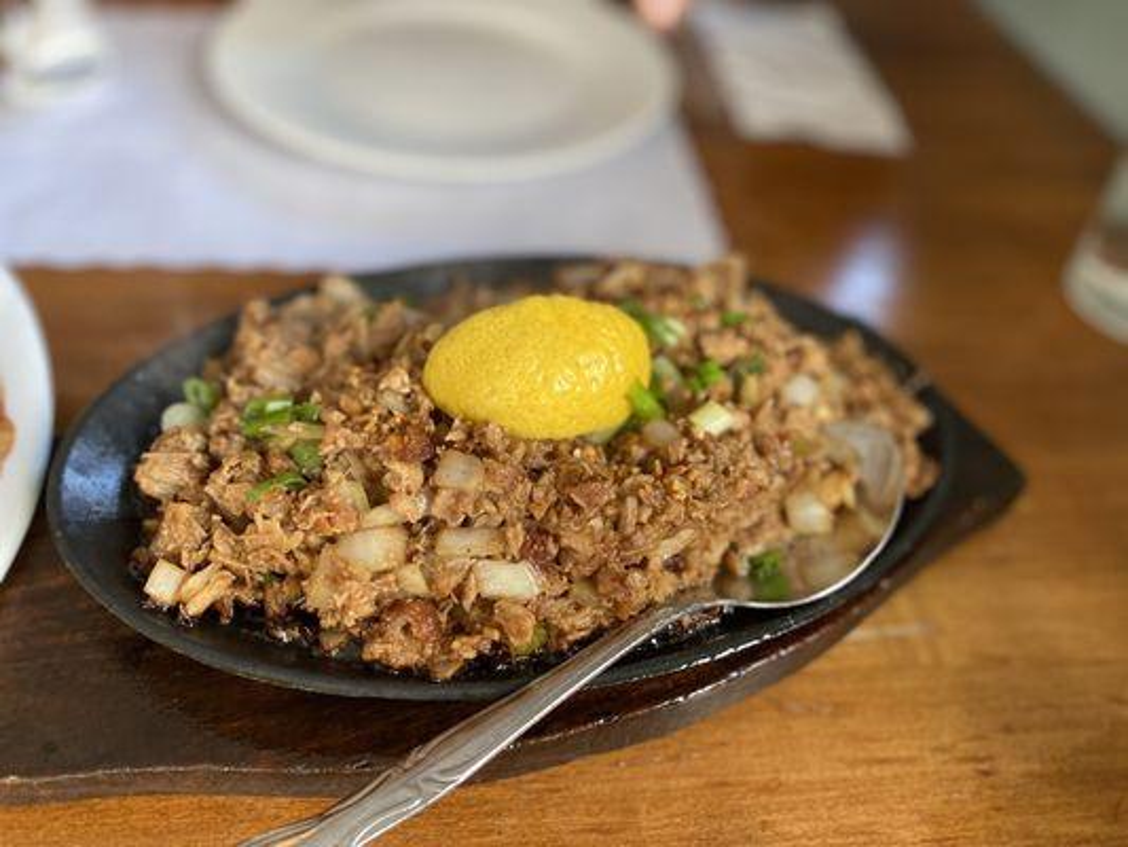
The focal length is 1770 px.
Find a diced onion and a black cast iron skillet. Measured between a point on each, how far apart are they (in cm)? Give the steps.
Diced onion: at (506, 579), depth ≈ 45.1 cm
Black cast iron skillet: at (244, 651), depth ≈ 43.7 cm
Offset across the image ≈ 6.7 cm
Depth offset = 45.1 - 43.7 = 1.4 cm
Distance = √(offset across the image² + depth offset²) = √(6.7² + 1.4²) = 6.8 cm
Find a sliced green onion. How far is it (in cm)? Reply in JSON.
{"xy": [276, 416], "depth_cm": 47.4}
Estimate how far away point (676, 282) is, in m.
0.550
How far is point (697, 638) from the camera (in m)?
0.466
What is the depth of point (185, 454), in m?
0.468
